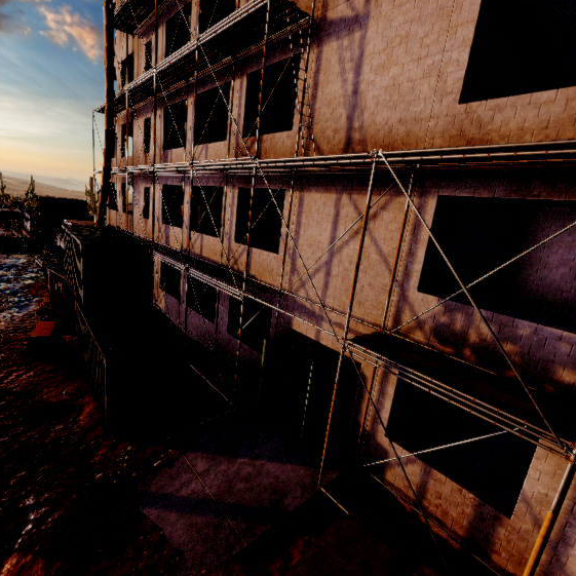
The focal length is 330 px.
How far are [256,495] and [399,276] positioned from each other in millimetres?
6445

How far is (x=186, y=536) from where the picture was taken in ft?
22.6

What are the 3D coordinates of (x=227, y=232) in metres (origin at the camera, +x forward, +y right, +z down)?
(13.91, -2.59, -2.35)

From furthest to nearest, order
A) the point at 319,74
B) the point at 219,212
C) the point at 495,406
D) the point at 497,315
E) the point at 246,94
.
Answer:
the point at 219,212 > the point at 246,94 > the point at 319,74 > the point at 497,315 > the point at 495,406

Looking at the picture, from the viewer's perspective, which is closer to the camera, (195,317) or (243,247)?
(243,247)

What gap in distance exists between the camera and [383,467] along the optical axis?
8895mm

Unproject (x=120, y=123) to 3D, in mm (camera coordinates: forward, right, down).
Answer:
(23614, -12197, -11948)

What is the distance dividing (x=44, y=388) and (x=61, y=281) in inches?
279

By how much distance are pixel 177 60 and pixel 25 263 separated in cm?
2533

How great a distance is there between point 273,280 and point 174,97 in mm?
12021

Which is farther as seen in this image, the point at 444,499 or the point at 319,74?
the point at 319,74

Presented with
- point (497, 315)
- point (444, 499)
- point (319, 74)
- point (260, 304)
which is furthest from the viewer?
point (260, 304)

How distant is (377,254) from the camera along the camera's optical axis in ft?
28.3

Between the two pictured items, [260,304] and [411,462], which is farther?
[260,304]

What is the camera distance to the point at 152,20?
59.6ft

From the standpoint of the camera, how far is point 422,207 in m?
7.69

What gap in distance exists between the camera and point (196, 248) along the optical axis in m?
16.1

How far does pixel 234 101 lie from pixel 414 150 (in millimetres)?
9508

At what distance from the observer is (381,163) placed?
301 inches

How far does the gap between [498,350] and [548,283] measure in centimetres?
808

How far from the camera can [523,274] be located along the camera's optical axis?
13.1m

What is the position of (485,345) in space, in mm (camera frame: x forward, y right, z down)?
(6907, 4037, 1184)

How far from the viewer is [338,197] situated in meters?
9.44
